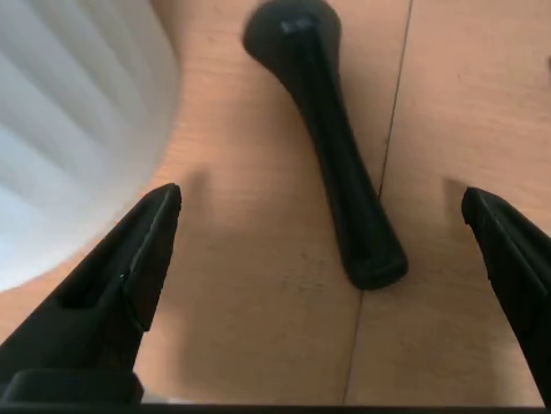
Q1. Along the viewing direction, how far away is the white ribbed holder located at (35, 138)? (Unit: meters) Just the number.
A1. 0.115

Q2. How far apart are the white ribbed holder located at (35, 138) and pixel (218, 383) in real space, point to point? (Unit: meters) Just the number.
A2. 0.109

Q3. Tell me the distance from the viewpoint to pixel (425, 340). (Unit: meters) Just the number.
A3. 0.144

